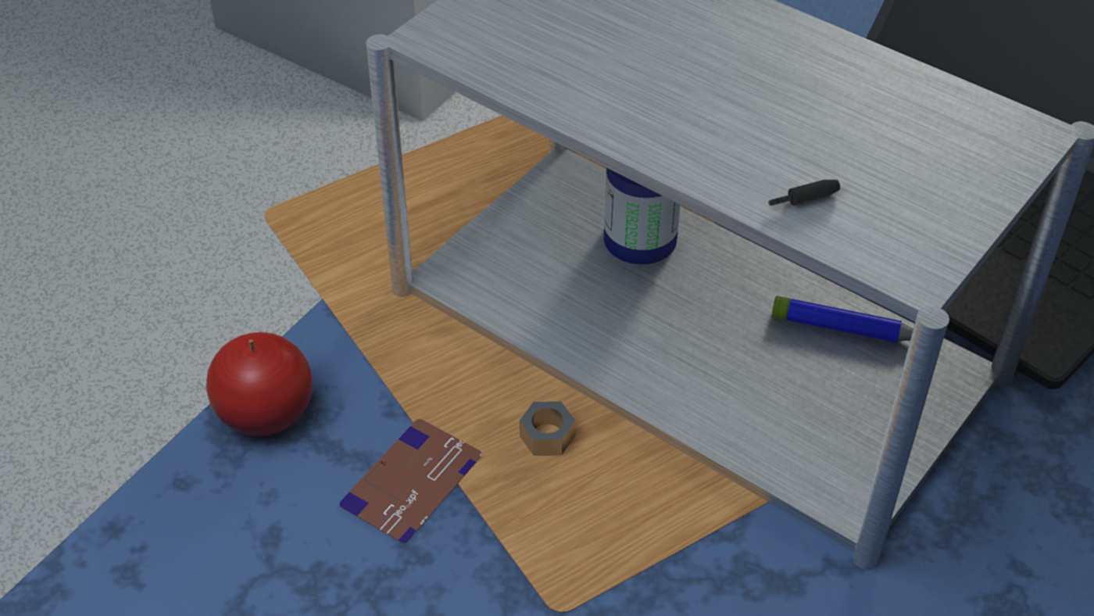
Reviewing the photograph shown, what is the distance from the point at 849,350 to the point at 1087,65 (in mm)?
323

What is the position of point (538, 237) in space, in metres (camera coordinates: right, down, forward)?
(-0.006, -0.052, 1.119)

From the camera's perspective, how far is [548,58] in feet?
3.033

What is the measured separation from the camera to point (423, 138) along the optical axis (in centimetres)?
234.4

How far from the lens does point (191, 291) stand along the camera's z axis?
83.33 inches

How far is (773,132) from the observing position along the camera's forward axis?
0.877 m

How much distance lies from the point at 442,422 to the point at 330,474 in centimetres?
8.3

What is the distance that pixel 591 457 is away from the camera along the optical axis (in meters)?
0.991

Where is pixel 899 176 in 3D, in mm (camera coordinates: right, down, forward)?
(198, -74, 851)

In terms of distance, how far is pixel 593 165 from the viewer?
1175 mm

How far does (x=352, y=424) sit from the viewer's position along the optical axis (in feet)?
3.314

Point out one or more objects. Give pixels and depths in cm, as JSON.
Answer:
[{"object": "card", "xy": [410, 480], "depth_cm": 97.7}, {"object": "plug", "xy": [809, 192], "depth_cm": 82.9}]

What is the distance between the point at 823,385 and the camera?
3.351 feet

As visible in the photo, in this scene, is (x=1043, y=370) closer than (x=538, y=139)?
Yes

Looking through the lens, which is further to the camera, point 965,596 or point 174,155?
point 174,155

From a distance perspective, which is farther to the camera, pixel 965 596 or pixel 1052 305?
pixel 1052 305

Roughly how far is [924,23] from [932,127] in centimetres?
38.8

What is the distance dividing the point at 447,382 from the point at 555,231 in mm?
159
